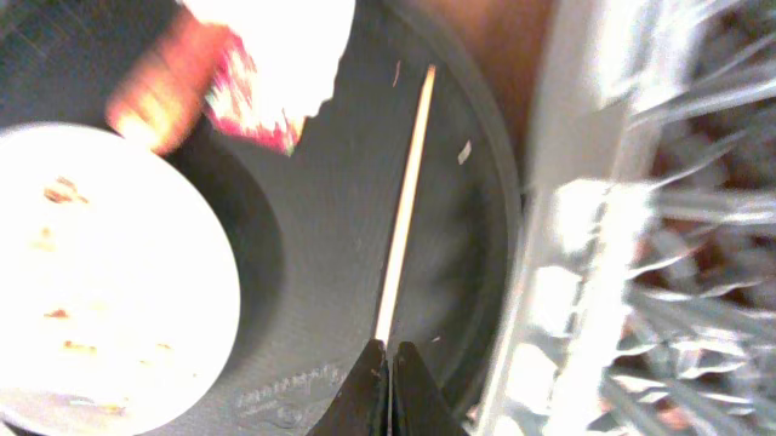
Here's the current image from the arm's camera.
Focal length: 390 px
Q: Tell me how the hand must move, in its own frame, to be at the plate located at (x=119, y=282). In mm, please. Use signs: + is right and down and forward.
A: (-163, 64, 127)
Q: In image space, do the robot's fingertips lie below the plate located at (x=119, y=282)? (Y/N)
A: Y.
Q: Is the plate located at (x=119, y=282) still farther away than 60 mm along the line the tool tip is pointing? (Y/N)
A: Y.
